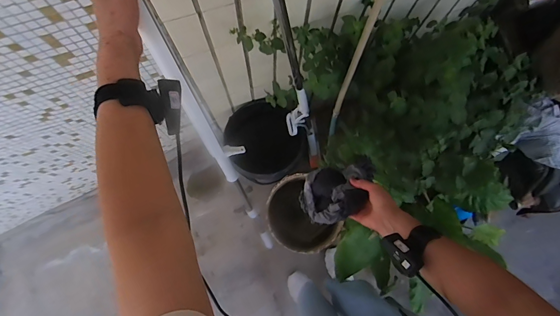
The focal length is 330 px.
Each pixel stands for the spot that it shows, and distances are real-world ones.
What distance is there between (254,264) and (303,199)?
75.1 centimetres

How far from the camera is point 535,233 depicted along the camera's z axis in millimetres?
1457

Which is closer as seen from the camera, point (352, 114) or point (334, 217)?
point (334, 217)

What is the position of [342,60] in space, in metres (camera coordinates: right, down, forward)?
(0.200, -0.311, 1.043)

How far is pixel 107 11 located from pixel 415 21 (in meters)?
0.92

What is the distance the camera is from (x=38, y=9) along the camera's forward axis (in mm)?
585

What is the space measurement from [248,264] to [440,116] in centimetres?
103.6

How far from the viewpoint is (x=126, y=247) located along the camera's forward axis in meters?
0.32

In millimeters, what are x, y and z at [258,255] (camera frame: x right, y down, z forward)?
(-93, 426, 1429)

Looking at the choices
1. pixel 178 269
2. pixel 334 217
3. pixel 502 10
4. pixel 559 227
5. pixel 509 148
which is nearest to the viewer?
pixel 178 269

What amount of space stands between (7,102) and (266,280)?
109.5cm

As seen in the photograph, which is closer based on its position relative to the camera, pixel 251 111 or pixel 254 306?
pixel 251 111

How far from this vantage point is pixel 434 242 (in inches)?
20.75

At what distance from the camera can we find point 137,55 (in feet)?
1.43

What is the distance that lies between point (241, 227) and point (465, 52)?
108.1 cm

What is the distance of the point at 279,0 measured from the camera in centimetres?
57.0

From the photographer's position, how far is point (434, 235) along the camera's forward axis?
0.54 m

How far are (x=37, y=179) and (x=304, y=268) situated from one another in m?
1.13

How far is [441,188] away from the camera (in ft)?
3.04

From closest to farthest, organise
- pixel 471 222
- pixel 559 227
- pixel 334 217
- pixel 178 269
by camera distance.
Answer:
pixel 178 269
pixel 334 217
pixel 471 222
pixel 559 227

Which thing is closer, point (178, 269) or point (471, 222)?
point (178, 269)

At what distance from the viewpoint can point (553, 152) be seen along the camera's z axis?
100.4cm

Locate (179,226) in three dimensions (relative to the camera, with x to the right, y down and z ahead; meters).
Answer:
(-0.109, 0.074, 0.354)
